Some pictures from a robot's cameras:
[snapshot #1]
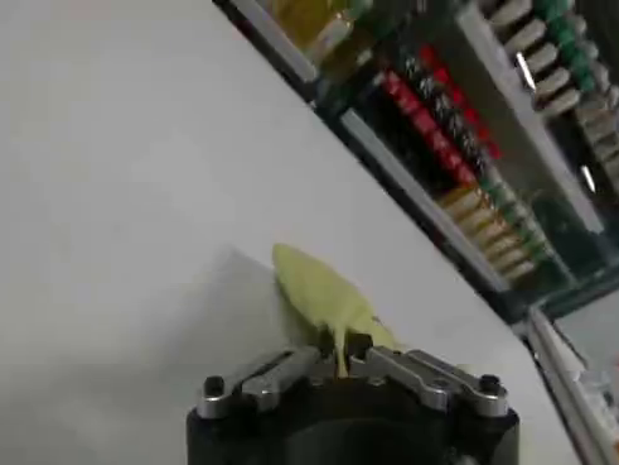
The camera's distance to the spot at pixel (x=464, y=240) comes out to 130cm.
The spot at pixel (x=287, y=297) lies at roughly 28cm from the camera.
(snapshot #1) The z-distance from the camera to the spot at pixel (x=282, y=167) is 39cm.
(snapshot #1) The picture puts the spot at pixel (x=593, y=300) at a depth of 230cm.
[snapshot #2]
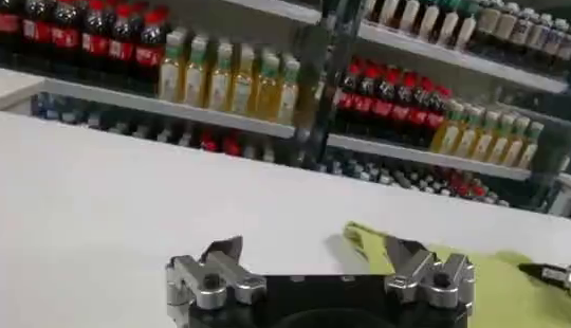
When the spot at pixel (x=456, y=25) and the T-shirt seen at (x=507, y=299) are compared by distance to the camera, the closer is the T-shirt seen at (x=507, y=299).
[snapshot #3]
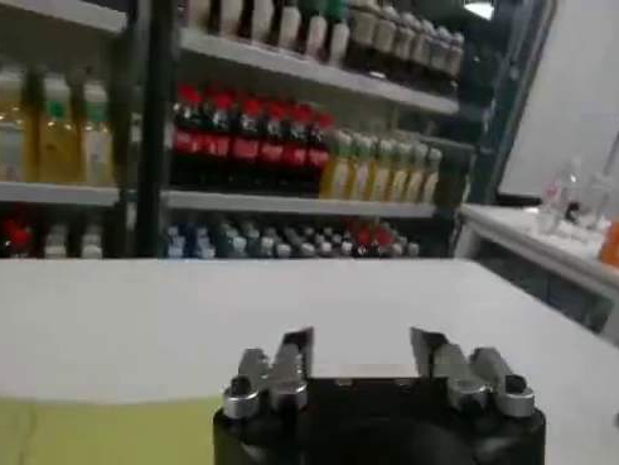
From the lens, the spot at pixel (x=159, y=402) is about 32cm away.
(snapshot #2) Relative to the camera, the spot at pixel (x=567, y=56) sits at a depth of 124cm.
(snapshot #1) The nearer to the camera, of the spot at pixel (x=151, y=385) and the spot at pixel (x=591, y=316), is the spot at pixel (x=151, y=385).
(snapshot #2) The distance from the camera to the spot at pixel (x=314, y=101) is 103cm.
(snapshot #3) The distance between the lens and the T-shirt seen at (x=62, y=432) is 28cm.
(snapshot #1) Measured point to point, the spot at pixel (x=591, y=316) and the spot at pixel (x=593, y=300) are 13cm apart.
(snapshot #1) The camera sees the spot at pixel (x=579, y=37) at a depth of 104cm.
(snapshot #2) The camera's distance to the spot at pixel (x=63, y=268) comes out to 31cm.
